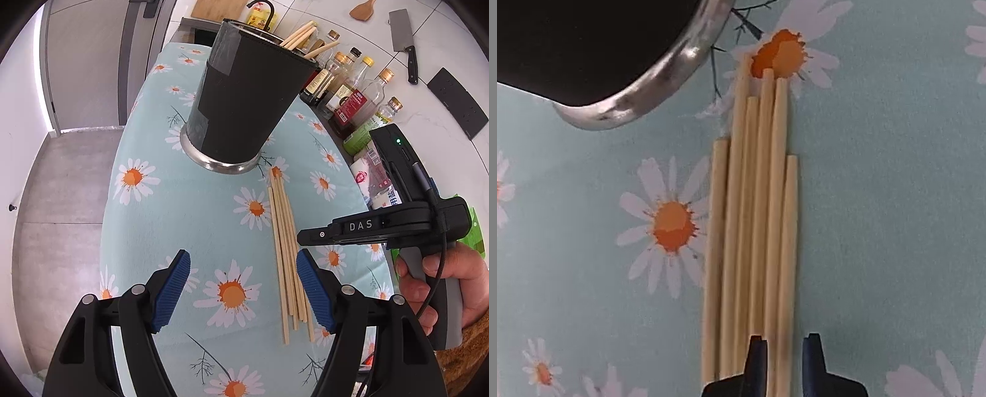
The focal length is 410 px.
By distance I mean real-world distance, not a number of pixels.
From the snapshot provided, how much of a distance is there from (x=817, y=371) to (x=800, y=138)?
7.8cm

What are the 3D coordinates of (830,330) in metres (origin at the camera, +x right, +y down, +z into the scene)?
(0.029, 0.043, 0.127)

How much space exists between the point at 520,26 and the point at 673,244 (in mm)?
99

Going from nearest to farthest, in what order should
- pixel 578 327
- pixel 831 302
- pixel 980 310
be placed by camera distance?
1. pixel 980 310
2. pixel 831 302
3. pixel 578 327

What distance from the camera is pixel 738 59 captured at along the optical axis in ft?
0.504

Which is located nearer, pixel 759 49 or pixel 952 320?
pixel 952 320

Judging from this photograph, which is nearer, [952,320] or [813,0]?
[952,320]

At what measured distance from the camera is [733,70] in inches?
6.04

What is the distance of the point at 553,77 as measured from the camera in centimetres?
14.3

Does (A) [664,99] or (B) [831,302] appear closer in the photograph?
(B) [831,302]

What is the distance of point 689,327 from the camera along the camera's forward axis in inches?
5.91

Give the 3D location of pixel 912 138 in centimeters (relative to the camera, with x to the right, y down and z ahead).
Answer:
(5.4, -2.0, 12.3)

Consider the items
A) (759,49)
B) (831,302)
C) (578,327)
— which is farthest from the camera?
(578,327)

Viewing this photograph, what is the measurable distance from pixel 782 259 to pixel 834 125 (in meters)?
0.048

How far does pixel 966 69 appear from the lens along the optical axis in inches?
4.59

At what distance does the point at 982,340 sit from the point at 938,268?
28mm

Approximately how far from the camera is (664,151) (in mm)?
164

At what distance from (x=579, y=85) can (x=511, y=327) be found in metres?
0.145

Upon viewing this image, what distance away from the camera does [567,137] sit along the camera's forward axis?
192 mm

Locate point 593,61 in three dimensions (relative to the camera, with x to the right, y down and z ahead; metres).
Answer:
(-0.056, -0.053, 0.142)

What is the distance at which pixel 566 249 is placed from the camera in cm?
18.4

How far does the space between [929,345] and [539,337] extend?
0.613 ft

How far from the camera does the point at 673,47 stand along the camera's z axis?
0.157 m
